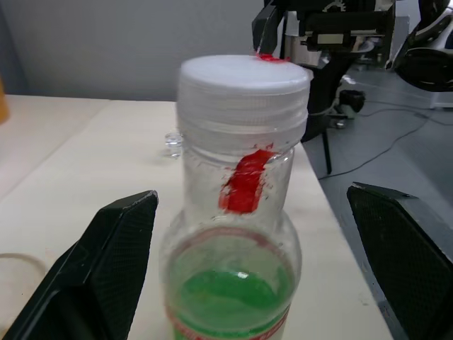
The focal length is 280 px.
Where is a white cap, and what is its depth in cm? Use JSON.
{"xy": [219, 118], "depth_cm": 6.4}
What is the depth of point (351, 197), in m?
0.10
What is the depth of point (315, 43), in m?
0.24
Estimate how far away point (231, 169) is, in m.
0.07
